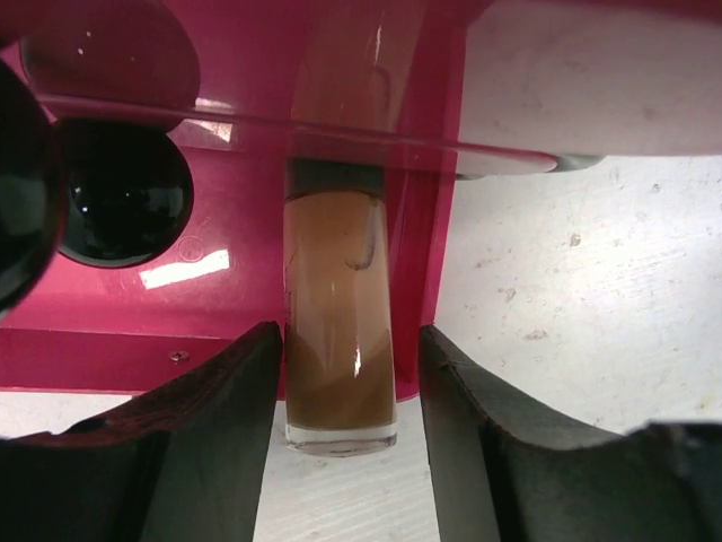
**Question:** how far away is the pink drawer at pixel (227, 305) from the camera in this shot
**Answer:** 19.1 cm

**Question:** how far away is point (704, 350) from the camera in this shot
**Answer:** 22.8 cm

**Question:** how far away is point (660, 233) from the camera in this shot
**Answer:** 21.6 cm

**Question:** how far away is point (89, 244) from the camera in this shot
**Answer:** 8.8 cm

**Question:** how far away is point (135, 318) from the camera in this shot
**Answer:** 18.8 cm

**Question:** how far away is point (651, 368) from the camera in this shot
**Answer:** 22.6 cm

